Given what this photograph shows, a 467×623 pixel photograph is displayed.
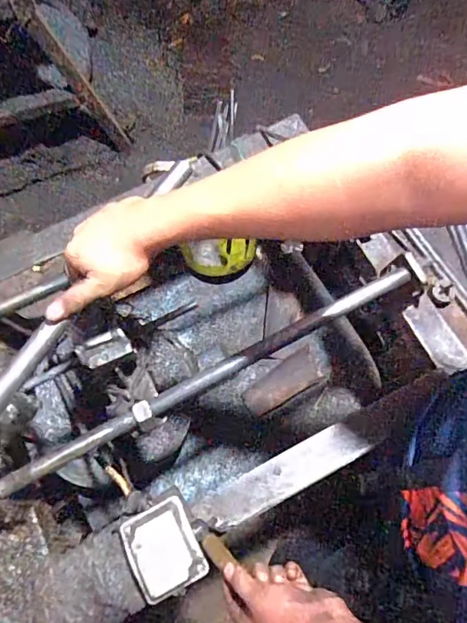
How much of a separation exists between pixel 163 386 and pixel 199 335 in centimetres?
18.4

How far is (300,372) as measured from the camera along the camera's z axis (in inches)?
39.65

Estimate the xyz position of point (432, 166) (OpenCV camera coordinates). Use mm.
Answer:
(117, -86, 263)

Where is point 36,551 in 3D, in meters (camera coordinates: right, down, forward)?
(-0.243, 0.294, 0.565)

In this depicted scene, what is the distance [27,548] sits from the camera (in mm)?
566

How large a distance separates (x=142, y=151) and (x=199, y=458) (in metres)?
1.034

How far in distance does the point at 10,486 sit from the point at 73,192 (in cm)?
124.1

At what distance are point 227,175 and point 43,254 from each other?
0.429 metres

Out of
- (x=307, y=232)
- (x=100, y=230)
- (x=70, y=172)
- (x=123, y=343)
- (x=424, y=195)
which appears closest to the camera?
(x=424, y=195)

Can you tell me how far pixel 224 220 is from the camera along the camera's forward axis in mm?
347

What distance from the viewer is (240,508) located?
0.571 meters

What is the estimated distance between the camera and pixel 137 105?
1644 mm

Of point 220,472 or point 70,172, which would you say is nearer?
point 220,472

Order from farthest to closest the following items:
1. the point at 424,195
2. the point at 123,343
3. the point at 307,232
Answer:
1. the point at 123,343
2. the point at 307,232
3. the point at 424,195

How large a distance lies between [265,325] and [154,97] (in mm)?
1087

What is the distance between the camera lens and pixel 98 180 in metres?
1.534

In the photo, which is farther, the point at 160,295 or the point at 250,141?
the point at 160,295

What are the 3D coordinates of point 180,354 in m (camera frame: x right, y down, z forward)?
(-0.108, 0.086, 0.914)

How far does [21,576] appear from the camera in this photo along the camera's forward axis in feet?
1.815

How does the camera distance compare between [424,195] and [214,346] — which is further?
[214,346]

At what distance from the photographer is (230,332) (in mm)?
1048

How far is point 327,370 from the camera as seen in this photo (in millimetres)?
1014

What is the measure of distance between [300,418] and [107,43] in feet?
4.654
